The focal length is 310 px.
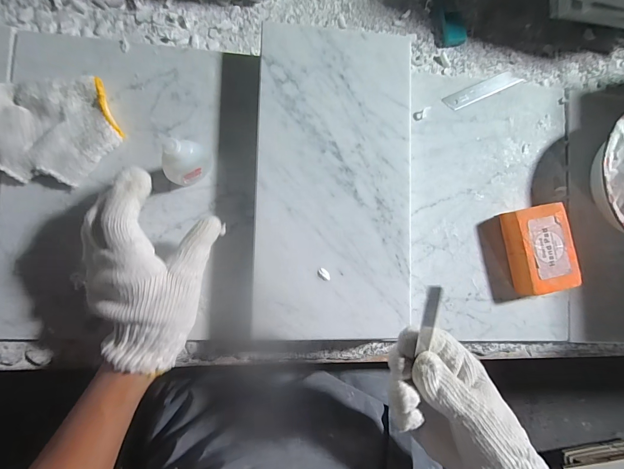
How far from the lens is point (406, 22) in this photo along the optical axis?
0.376 metres

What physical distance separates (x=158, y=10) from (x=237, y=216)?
247 millimetres

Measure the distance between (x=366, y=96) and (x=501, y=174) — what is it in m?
0.188

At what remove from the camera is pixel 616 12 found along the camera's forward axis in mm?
379

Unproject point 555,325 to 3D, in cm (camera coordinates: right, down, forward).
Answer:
(28.2, 10.5, 35.9)

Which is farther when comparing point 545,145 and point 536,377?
point 536,377

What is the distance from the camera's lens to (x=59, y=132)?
0.299m

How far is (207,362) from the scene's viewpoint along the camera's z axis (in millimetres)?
328

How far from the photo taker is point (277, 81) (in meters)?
0.301

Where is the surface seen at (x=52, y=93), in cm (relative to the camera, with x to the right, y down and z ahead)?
(-25.0, -13.6, 29.9)

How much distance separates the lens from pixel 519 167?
0.366 meters

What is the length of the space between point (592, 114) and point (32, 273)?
65.5 cm

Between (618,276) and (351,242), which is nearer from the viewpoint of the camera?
(351,242)

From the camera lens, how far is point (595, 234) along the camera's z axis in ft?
1.198

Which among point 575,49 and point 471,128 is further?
point 575,49

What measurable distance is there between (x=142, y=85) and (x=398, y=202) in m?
0.291

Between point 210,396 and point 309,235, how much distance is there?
226mm

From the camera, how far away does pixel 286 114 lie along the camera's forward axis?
0.299 metres

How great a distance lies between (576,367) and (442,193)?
4.356 ft

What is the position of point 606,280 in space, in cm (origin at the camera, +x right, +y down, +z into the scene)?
(35.0, 5.5, 36.9)

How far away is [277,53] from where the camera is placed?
0.303m

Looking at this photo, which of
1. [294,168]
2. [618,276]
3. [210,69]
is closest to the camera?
[294,168]

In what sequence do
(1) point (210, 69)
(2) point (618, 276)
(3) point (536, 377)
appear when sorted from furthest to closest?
(3) point (536, 377), (2) point (618, 276), (1) point (210, 69)
